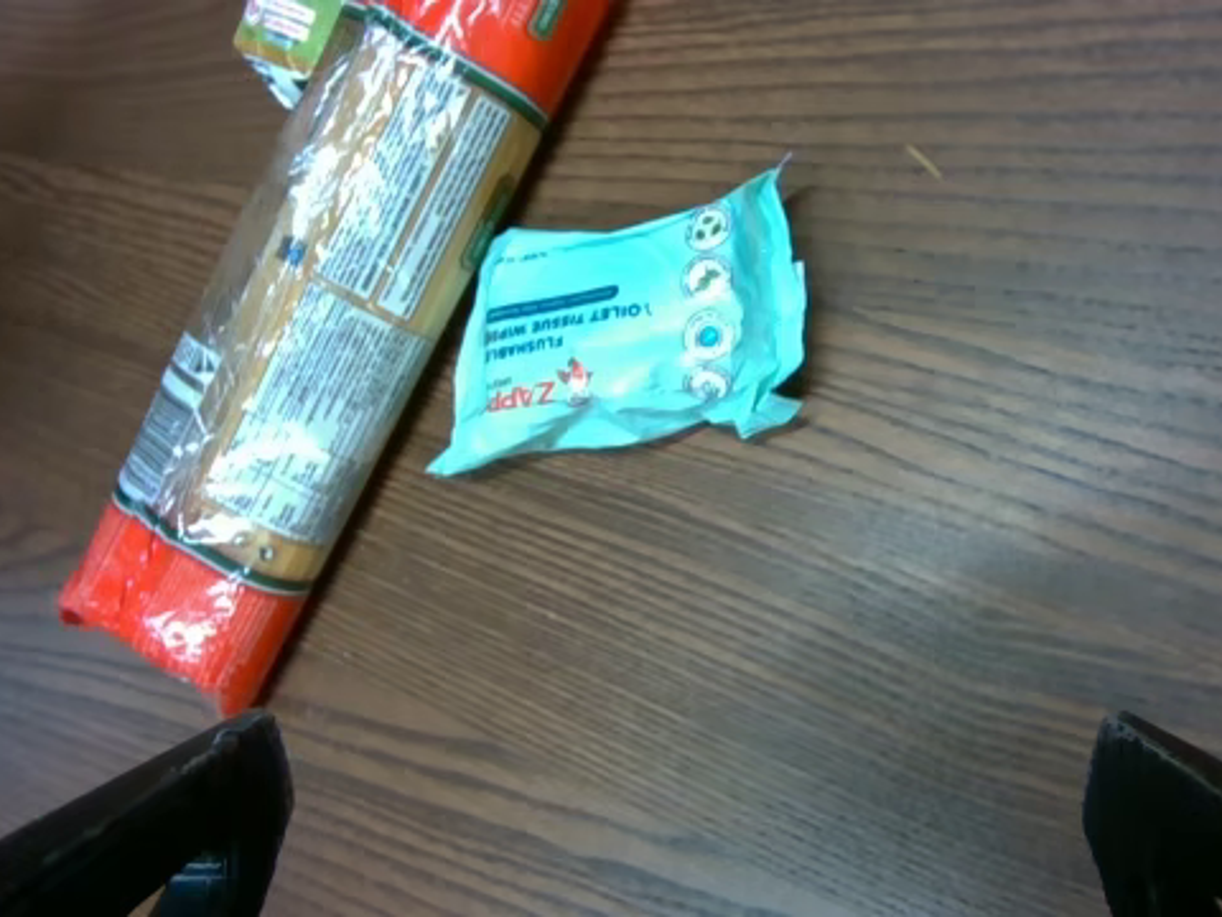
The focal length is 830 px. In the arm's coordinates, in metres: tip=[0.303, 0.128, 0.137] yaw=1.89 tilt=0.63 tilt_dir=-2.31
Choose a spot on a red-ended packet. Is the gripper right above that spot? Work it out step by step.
Red-ended packet: at (421, 115)
Spot straight below the gripper: (862, 635)
Gap right in the image ≈ -0.126 m
Gap up in the image ≈ 0.157 m
Image right, in the arm's axes = (cos(yaw), sin(yaw)) = (cos(1.89), sin(1.89)) = (-0.314, 0.949)
Image up, in the arm's axes = (-sin(yaw), cos(yaw)) = (-0.949, -0.314)
Move = gap right · image right + gap up · image up = -0.126 · (-0.314, 0.949) + 0.157 · (-0.949, -0.314) = (-0.109, -0.169) m
Target = tip + move = (0.303, 0.128) + (-0.109, -0.169) = (0.194, -0.041) m
Length of the move = √((-0.109)² + (-0.169)²) = 0.201 m
Lined up (within 0.02 m)? 0.201 ≥ 0.02, so no
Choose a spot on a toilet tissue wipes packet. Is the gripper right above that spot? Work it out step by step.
Toilet tissue wipes packet: at (635, 322)
Spot straight below the gripper: (862, 635)
Gap right in the image ≈ -0.056 m
Gap up in the image ≈ 0.086 m
Image right, in the arm's axes = (cos(yaw), sin(yaw)) = (cos(1.89), sin(1.89)) = (-0.314, 0.949)
Image up, in the arm's axes = (-sin(yaw), cos(yaw)) = (-0.949, -0.314)
Move = gap right · image right + gap up · image up = -0.056 · (-0.314, 0.949) + 0.086 · (-0.949, -0.314) = (-0.064, -0.080) m
Target = tip + move = (0.303, 0.128) + (-0.064, -0.080) = (0.239, 0.048) m
Length of the move = √((-0.064)² + (-0.080)²) = 0.102 m
Lined up (within 0.02 m)? 0.102 ≥ 0.02, so no
